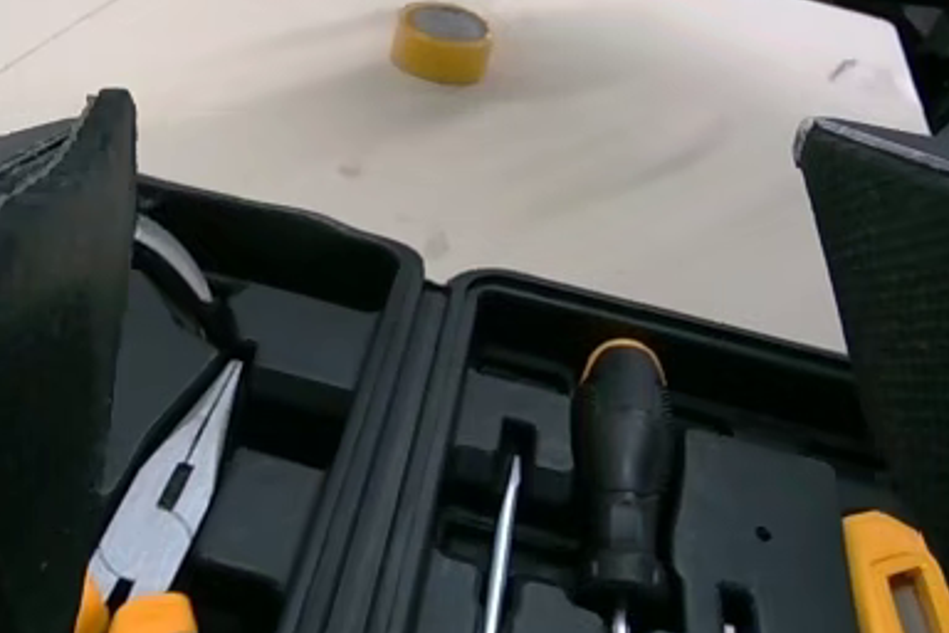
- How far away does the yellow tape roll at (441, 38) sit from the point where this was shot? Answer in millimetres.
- About 471 millimetres
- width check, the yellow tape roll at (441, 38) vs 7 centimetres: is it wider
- No
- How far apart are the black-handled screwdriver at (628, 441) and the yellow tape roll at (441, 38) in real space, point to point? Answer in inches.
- About 11 inches
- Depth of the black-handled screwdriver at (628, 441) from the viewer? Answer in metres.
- About 0.24 metres
